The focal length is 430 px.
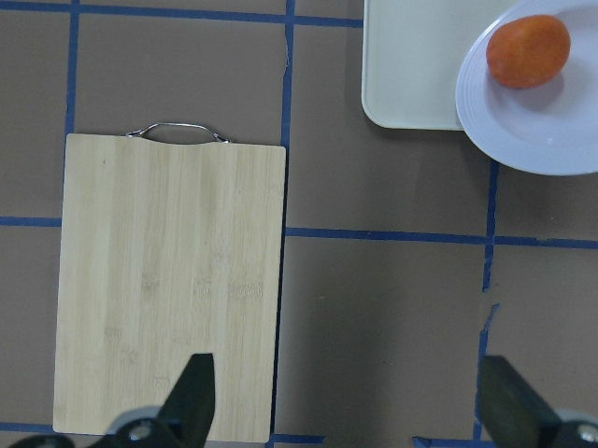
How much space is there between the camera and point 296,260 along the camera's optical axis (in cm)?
49.9

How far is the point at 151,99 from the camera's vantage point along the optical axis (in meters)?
0.491

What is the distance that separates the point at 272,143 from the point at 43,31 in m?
0.288

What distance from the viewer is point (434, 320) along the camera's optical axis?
0.501 metres

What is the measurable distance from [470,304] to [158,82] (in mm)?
440

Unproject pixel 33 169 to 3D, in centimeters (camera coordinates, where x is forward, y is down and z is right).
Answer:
(49.0, -6.1, -30.7)

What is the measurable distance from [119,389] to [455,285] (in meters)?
0.403

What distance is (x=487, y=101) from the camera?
18.99 inches

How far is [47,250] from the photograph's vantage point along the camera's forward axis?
49.2 centimetres

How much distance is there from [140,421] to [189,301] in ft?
1.295

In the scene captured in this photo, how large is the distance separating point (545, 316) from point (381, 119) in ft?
0.981

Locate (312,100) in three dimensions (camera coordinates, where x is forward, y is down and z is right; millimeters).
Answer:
(495, -141, 11)

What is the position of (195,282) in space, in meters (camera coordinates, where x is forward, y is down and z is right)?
(0.488, 0.067, -0.121)

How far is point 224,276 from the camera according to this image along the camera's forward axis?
1.604ft

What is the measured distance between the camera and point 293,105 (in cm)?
49.4

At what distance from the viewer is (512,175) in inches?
19.84

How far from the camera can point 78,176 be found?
0.484 meters

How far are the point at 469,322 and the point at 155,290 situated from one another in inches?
14.25
